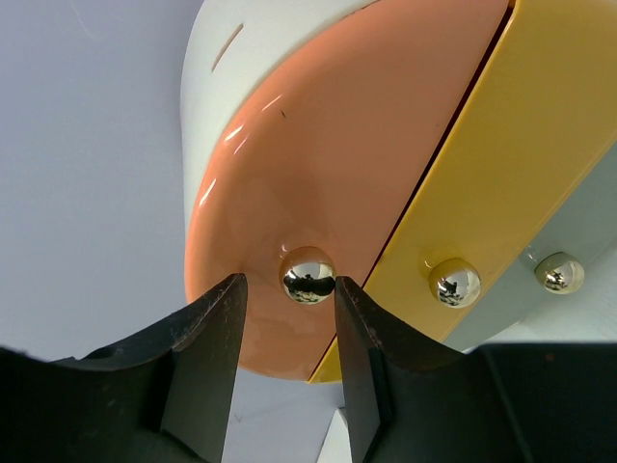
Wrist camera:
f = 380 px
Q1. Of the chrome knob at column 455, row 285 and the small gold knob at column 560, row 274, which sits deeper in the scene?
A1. The small gold knob.

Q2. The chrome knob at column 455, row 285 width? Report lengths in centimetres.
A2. 2.3 centimetres.

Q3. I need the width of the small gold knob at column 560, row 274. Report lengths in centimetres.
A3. 2.5 centimetres.

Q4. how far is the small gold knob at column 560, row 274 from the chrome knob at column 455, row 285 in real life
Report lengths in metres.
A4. 0.076 metres.

